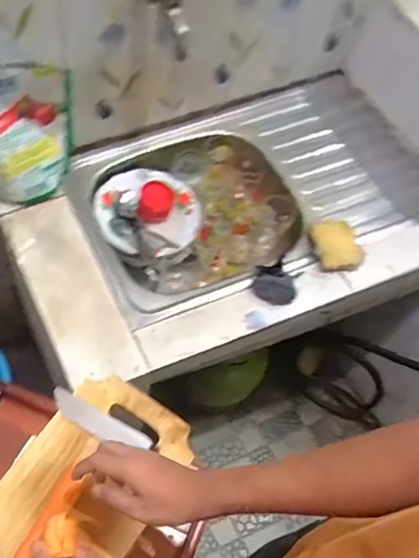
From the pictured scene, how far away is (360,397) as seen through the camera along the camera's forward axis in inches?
59.82

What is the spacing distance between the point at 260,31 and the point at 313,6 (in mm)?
120

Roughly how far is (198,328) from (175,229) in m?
0.248

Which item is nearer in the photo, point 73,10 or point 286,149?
point 73,10

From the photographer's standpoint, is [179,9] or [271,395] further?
[271,395]

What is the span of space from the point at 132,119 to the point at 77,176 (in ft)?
0.517

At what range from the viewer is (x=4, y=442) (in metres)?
0.771

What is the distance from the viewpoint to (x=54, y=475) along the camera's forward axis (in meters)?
0.570

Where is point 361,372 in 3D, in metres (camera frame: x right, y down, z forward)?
(0.405, 0.273, 1.466)

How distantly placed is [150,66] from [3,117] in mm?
287

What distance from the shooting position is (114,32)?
911mm

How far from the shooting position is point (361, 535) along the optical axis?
35.9 centimetres

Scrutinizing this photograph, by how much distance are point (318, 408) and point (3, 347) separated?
0.930 metres

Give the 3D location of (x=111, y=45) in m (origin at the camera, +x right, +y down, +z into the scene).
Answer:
(-0.171, -0.369, 0.931)

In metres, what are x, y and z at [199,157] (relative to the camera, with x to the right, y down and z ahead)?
(-0.032, -0.234, 1.150)

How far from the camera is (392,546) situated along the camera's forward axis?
0.330 metres

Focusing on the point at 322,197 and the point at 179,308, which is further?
the point at 322,197

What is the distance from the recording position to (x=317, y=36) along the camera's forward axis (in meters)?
1.207

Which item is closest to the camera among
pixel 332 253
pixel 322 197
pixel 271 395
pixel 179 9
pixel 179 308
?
pixel 179 9

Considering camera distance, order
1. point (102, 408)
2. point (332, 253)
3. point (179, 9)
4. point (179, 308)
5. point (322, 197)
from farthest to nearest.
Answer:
1. point (322, 197)
2. point (332, 253)
3. point (179, 308)
4. point (179, 9)
5. point (102, 408)

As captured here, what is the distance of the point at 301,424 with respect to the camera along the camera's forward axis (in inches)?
60.87

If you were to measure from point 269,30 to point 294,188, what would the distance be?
0.289 meters

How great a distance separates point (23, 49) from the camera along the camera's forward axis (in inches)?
32.90
